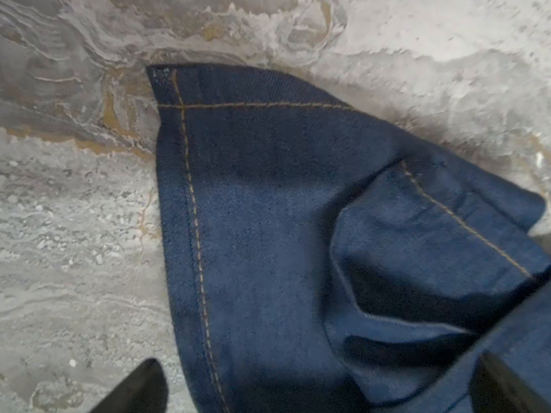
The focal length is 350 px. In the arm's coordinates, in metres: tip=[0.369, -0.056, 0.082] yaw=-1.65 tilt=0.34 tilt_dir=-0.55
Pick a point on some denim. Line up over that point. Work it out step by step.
Denim: pixel (357, 266)
Going straight down, the gripper lands at: (297, 270)
Error right in the image ≈ 0.025 m
Error up in the image ≈ 0.003 m
Image right, in the arm's axes = (cos(yaw), sin(yaw)) = (cos(-1.65), sin(-1.65)) = (-0.079, -0.997)
Image up, in the arm's axes = (-sin(yaw), cos(yaw)) = (0.997, -0.079)
Move = error right × image right + error up × image up = 0.025 × (-0.079, -0.997) + 0.003 × (0.997, -0.079) = (0.001, -0.025) m
Goal = tip + move = (0.369, -0.056) + (0.001, -0.025) = (0.370, -0.081) m
Length of the move = √(0.001² + (-0.025)²) = 0.025 m
Lined up already (within 0.02 m)? 0.025 ≥ 0.02, so no
